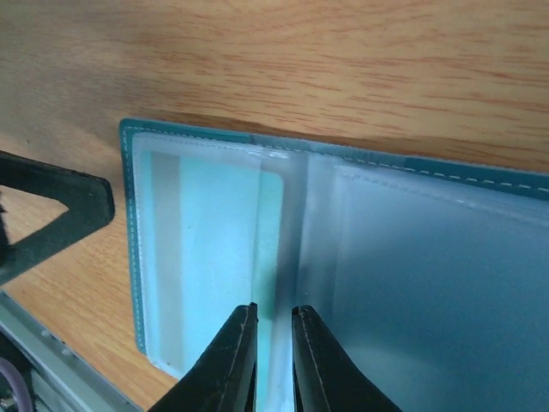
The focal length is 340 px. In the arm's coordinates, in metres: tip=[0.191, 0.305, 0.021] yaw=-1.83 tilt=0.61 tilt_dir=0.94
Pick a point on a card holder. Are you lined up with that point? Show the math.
Card holder: pixel (420, 259)
Spot straight below the gripper: (285, 313)
Error right in the picture ~ 0.035 m
Error up in the picture ~ 0.025 m
Picture right, in the arm's axes = (cos(yaw), sin(yaw)) = (cos(-1.83), sin(-1.83)) = (-0.256, -0.967)
Picture up, in the arm's axes = (-sin(yaw), cos(yaw)) = (0.967, -0.256)
Move = error right * picture right + error up * picture up = 0.035 * (-0.256, -0.967) + 0.025 * (0.967, -0.256) = (0.015, -0.040) m
Target = tip + move = (0.191, 0.305) + (0.015, -0.040) = (0.206, 0.265) m
Distance to move = sqrt(0.015**2 + (-0.040)**2) = 0.043 m
Lined up (within 0.02 m)? 0.043 >= 0.02, so no
